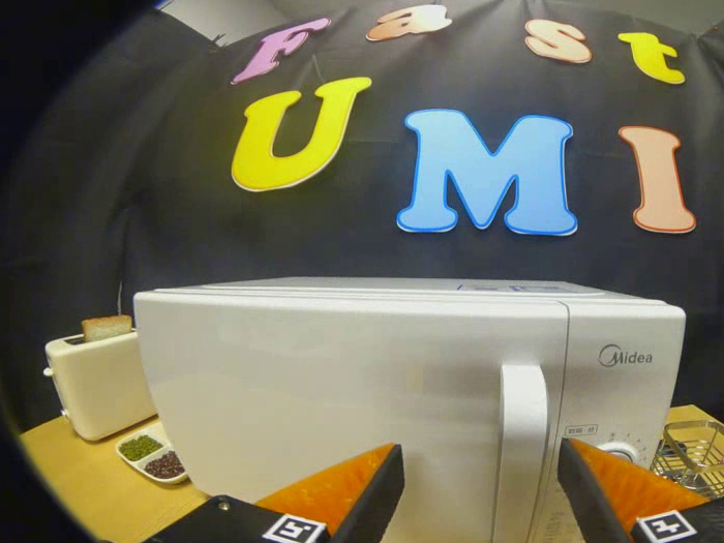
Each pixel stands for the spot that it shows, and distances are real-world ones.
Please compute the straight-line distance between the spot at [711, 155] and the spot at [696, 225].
9.3 inches
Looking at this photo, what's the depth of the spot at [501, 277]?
21.3 inches
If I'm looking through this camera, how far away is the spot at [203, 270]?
28.6 inches
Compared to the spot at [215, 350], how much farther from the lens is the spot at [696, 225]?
9.1 inches
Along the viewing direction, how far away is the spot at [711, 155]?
16.4 inches
